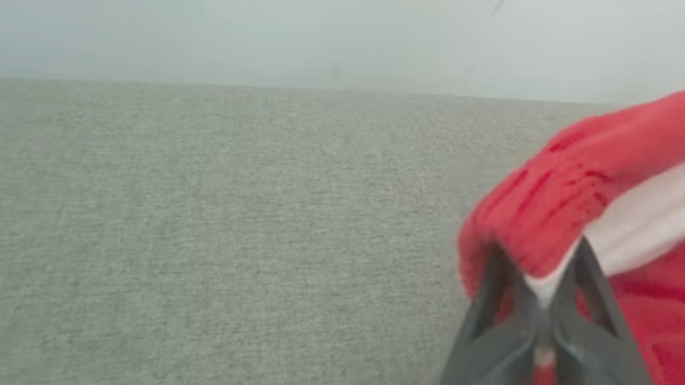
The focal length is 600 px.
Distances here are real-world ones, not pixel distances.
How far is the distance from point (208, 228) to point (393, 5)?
0.295 metres

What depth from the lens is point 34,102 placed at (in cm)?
29.1

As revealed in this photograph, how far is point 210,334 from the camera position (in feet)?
0.611

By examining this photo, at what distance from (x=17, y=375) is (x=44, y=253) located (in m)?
0.046

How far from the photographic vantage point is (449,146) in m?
0.283

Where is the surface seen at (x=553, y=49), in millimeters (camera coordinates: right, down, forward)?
(177, -124, 492)

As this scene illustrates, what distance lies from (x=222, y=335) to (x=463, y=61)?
367 mm

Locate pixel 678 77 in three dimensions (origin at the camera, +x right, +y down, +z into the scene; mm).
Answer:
(315, -111, 518)

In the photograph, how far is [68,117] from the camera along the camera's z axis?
0.925ft

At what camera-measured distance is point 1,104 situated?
287mm

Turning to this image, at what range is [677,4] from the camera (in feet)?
1.550

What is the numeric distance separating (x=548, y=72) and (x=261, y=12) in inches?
9.35

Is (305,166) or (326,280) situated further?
(305,166)

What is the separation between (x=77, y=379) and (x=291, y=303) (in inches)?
2.20

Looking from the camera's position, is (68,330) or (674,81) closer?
(68,330)

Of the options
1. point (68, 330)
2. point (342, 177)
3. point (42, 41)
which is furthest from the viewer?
point (42, 41)

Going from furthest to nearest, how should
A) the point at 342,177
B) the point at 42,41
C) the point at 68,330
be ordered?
the point at 42,41, the point at 342,177, the point at 68,330

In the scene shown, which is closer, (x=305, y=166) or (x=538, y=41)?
(x=305, y=166)

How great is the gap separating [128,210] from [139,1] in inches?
10.45

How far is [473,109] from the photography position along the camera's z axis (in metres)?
0.321

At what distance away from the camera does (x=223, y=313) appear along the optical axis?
192mm

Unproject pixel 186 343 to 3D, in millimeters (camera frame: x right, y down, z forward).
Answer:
(-41, 42, 183)

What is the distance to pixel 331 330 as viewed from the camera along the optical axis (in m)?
0.187
